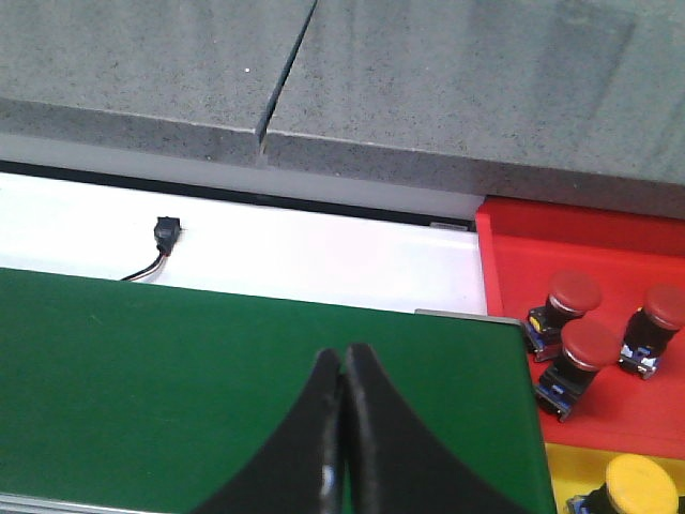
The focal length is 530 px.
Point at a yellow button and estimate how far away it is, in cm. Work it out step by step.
Position in the image: (640, 487)
Edges: (607, 484), (673, 484)
Span in the image = 673 − 607 = 66 px
True span ≈ 3.6 cm
Depth = focal length × true span / span in the image = 530 × 3.6 / 66 = 28.9 cm
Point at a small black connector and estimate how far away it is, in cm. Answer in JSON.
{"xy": [167, 229], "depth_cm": 49.5}
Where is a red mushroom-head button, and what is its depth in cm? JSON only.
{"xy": [591, 345], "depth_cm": 35.4}
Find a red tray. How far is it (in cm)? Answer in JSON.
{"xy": [626, 412], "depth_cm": 40.3}
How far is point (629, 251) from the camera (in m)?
0.534
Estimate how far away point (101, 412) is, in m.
0.306
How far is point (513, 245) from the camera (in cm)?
53.1
